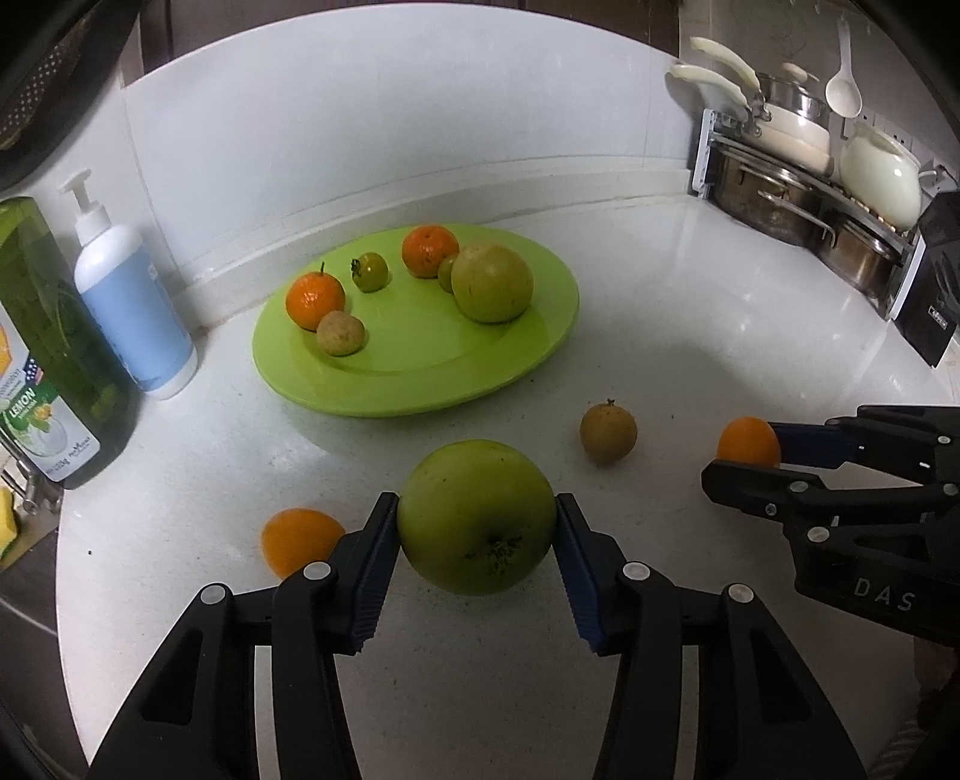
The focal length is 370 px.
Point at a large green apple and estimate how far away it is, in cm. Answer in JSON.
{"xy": [492, 291], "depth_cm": 20.0}
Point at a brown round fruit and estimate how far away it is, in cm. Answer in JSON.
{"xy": [608, 432], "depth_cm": 15.0}
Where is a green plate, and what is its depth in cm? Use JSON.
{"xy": [419, 372], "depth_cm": 19.3}
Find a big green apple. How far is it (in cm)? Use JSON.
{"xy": [476, 515], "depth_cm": 9.3}
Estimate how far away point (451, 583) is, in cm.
9.5
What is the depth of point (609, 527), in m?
0.143
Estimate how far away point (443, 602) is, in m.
0.126
